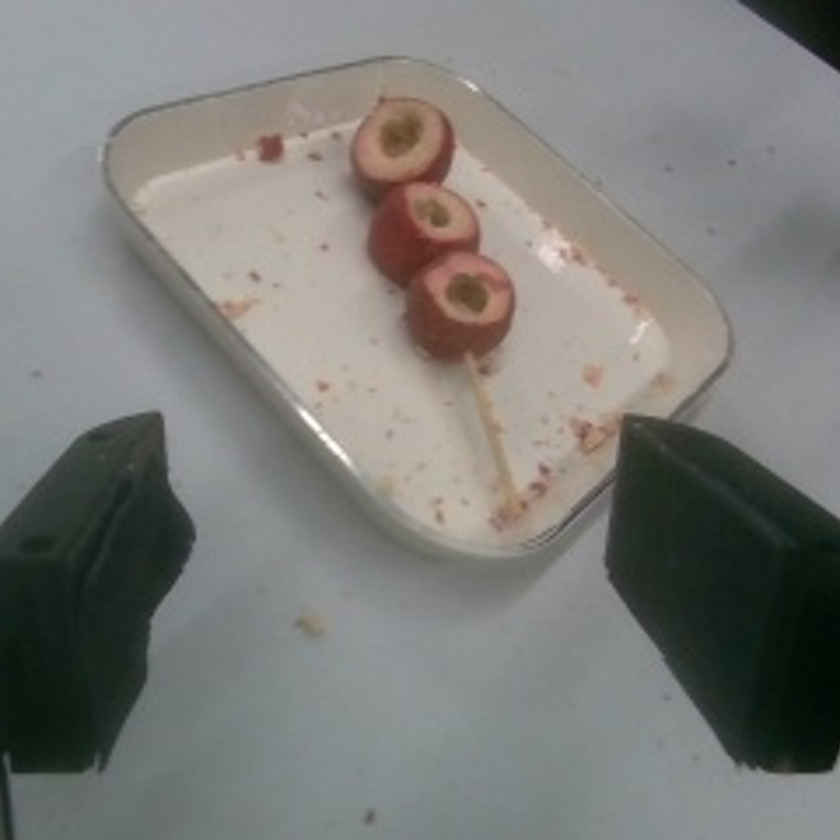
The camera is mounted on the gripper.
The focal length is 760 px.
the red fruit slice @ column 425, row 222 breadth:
3.2 cm
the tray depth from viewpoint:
21.2 cm
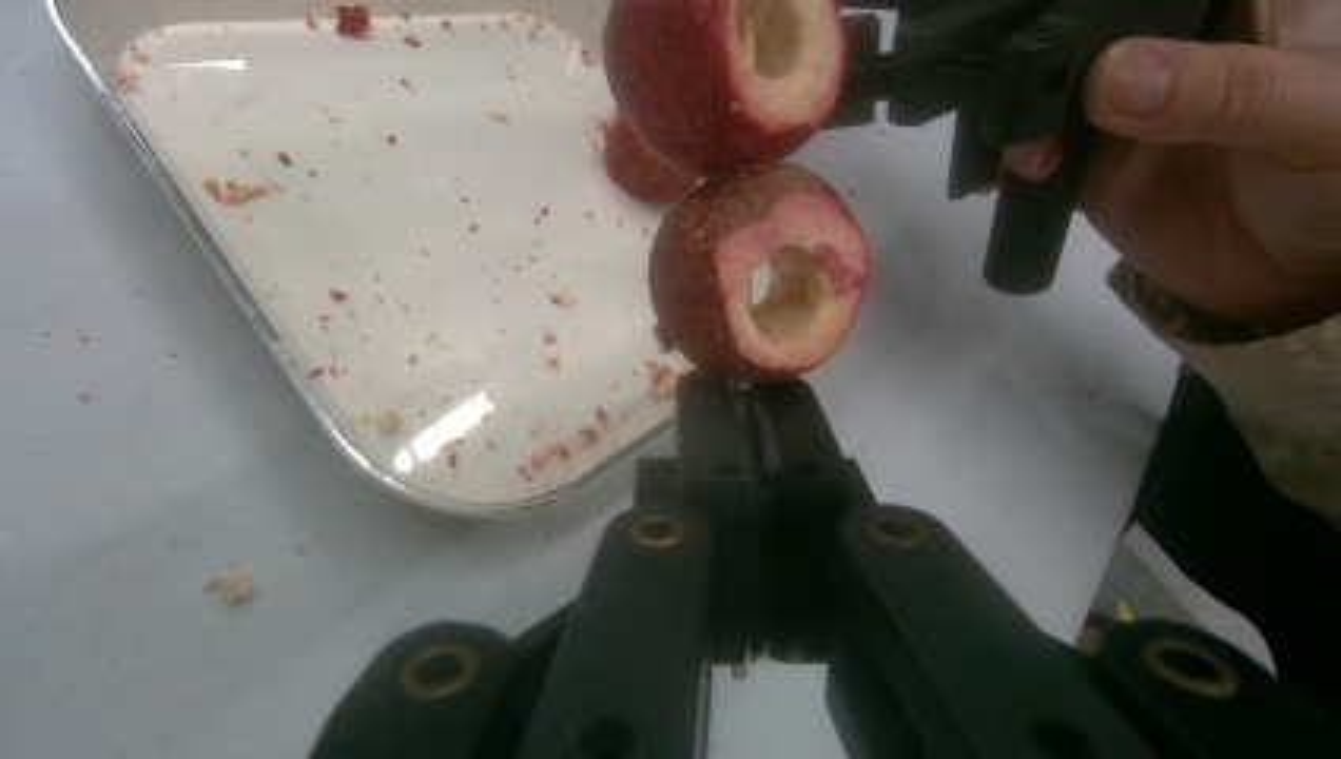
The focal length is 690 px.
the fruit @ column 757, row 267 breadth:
3.3 cm
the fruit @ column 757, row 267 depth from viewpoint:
9.7 cm
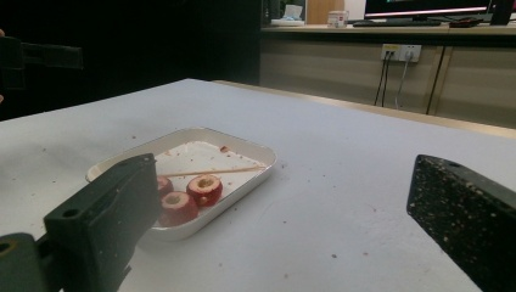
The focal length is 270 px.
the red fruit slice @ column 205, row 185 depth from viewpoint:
23.0 cm
